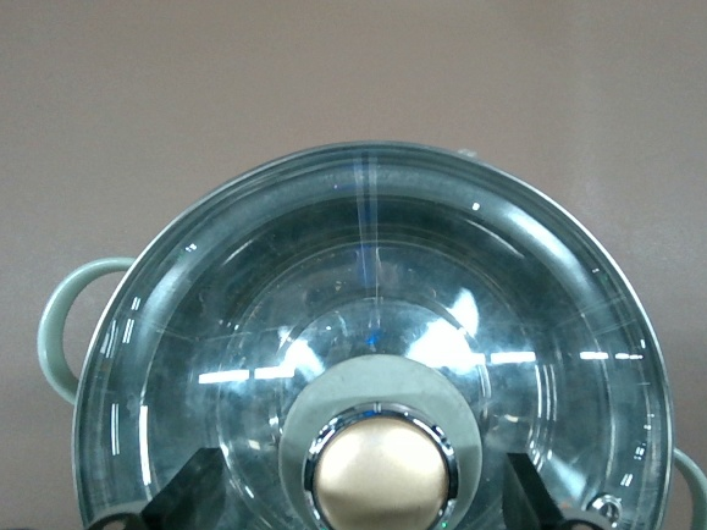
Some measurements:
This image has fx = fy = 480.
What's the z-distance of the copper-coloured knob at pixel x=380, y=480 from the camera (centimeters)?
Somewhere near 12.6cm.
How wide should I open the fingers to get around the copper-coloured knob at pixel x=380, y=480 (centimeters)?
That'd be about 3.6cm.
